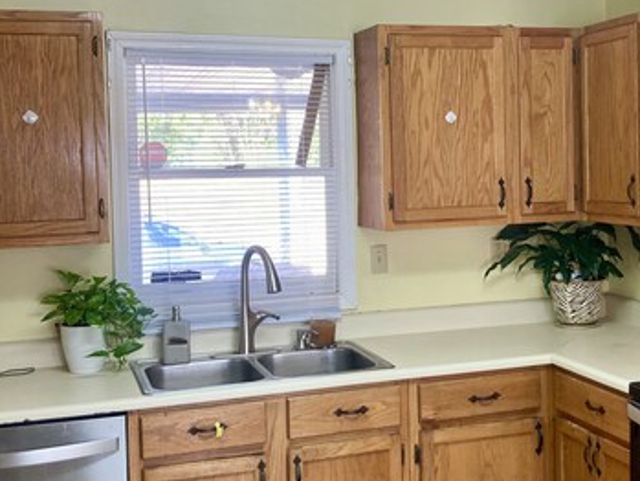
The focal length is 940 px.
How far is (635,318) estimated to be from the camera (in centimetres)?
376

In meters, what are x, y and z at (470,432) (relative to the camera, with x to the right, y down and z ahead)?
(0.53, 0.67, 3.26)

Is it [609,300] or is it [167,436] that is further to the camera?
[609,300]

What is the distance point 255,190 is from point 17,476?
53.5 inches

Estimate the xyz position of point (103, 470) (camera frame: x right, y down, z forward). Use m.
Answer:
(-0.64, 0.68, 2.89)

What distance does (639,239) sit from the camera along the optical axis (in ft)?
12.4

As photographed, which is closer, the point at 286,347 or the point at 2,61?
the point at 2,61

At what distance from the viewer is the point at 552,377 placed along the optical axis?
10.8 ft

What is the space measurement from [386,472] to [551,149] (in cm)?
136

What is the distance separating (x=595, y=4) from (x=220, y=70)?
167 cm

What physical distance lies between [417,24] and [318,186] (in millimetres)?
746

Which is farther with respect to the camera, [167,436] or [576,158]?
[576,158]

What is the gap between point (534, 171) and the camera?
3537 millimetres

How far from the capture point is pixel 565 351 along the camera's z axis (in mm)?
3292

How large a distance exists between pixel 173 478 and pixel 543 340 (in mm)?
1450

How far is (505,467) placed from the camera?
10.8 feet

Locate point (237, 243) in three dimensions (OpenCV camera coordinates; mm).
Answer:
(-312, 9, 3633)

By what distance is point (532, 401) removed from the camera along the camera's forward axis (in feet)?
10.8

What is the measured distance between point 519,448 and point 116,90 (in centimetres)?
193

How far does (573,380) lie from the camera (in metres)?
3.18

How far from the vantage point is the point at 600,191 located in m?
3.47
